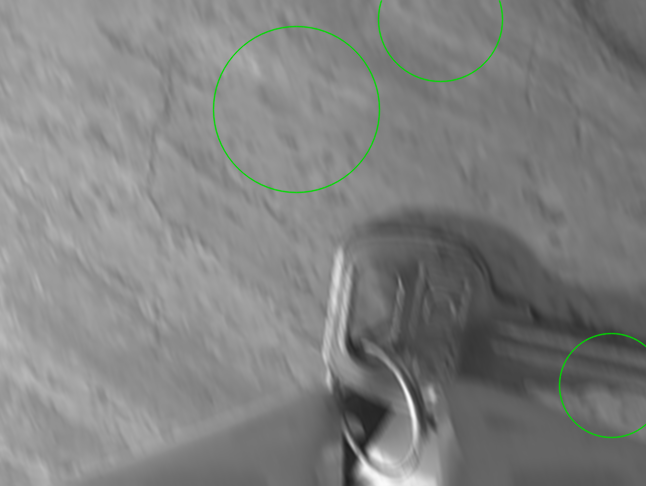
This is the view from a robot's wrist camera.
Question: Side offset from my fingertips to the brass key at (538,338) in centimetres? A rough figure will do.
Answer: right: 2

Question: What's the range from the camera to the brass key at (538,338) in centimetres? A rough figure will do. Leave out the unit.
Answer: 9

